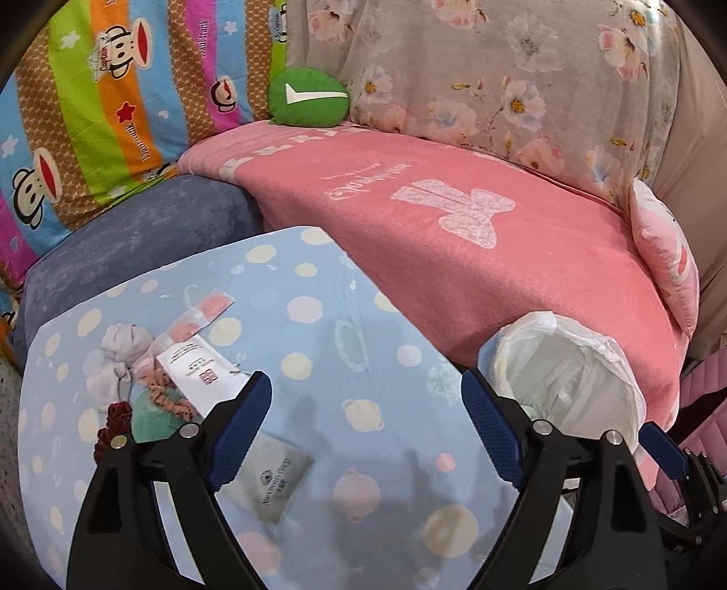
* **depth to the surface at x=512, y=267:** 38.1 centimetres
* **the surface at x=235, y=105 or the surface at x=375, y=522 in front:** the surface at x=375, y=522
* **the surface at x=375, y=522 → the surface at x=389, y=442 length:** 8.0 centimetres
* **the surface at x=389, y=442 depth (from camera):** 23.4 centimetres
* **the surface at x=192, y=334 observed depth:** 29.6 centimetres
